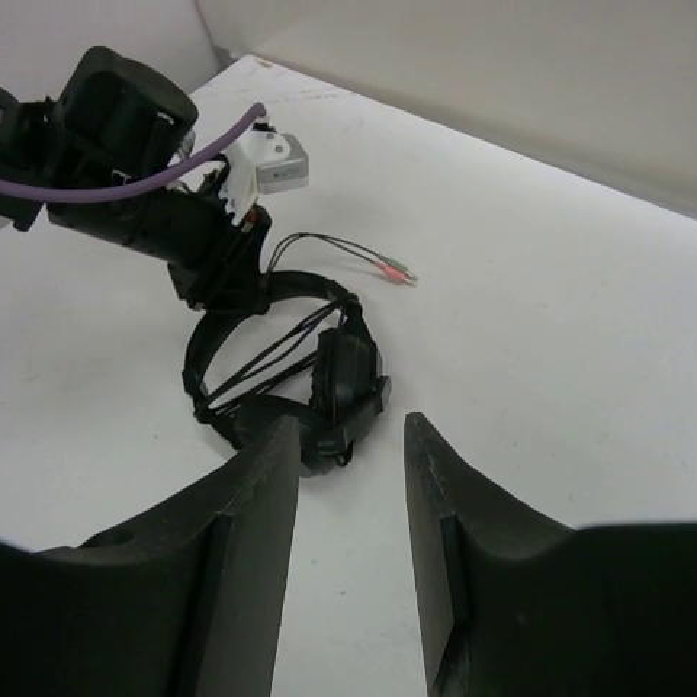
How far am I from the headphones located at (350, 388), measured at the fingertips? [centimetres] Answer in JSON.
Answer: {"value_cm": 28.9}
